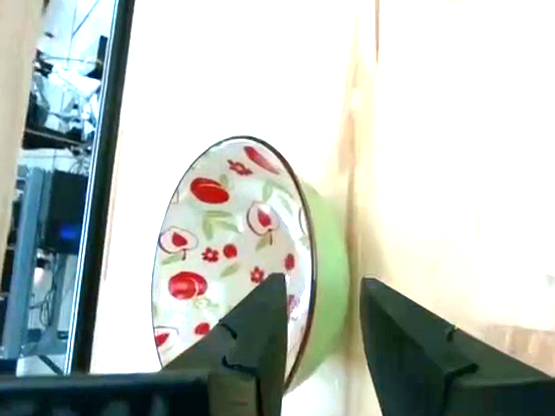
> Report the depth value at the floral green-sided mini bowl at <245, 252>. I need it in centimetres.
20 cm.
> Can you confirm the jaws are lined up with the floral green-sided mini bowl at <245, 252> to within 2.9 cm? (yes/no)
No.
